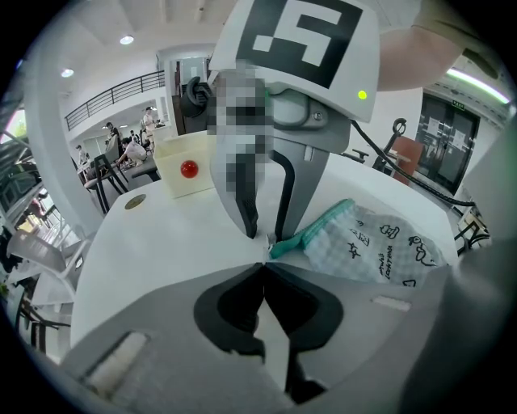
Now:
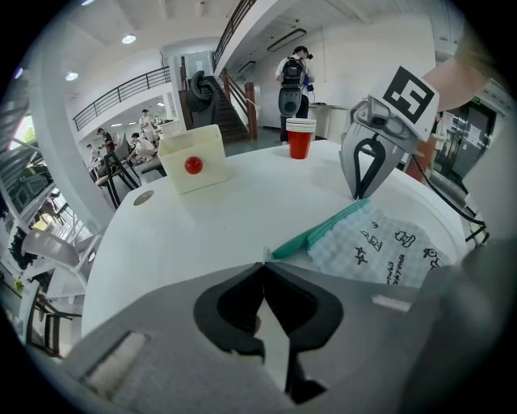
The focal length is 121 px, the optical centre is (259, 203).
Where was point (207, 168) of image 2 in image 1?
[202, 172]
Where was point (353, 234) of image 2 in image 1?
[343, 231]
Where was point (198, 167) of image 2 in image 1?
[194, 171]
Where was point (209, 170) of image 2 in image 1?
[205, 174]
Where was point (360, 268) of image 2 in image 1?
[355, 261]
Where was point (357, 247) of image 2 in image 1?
[349, 243]
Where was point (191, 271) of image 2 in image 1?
[189, 273]
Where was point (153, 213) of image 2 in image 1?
[146, 217]
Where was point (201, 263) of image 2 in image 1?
[198, 265]
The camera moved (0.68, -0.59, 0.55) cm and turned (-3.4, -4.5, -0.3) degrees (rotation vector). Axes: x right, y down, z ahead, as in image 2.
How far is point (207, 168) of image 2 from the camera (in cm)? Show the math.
In image 1: (202, 172)
Lens distortion: small
With the camera's turn undone = (202, 172) rotated by (3.4, 4.5, 0.3) degrees = (213, 165)
Shift in x = 213 − 207 = 6 px, too small to triangulate
Depth ≈ 20.5 cm
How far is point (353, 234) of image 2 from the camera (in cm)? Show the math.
In image 1: (343, 231)
Lens distortion: too large to triangulate
Depth ≈ 10.4 cm
